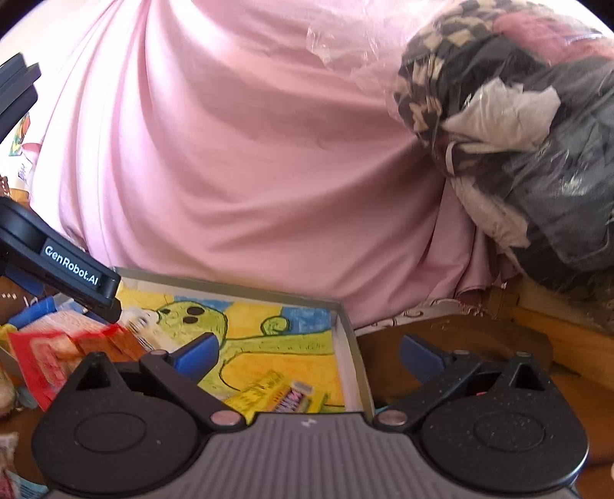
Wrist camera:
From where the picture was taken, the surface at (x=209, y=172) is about 393 millimeters away.
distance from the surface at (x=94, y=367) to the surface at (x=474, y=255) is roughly 453 millimeters
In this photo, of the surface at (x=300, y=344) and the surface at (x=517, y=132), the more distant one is the surface at (x=300, y=344).
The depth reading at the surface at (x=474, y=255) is 383 millimeters.
